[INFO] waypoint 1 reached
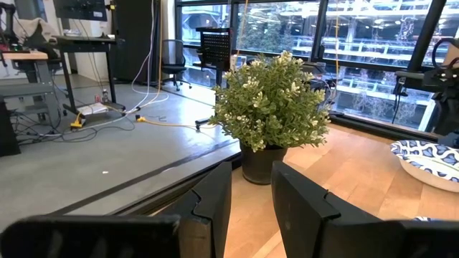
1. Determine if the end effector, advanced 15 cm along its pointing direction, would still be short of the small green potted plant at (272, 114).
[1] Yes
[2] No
1
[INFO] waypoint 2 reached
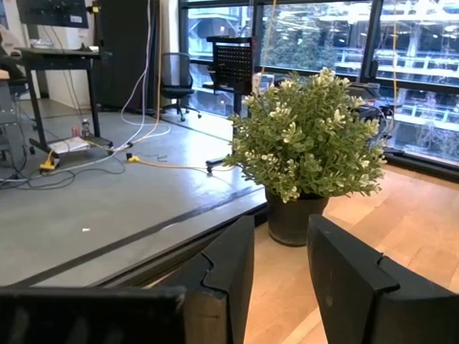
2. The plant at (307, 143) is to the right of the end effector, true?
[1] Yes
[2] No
1
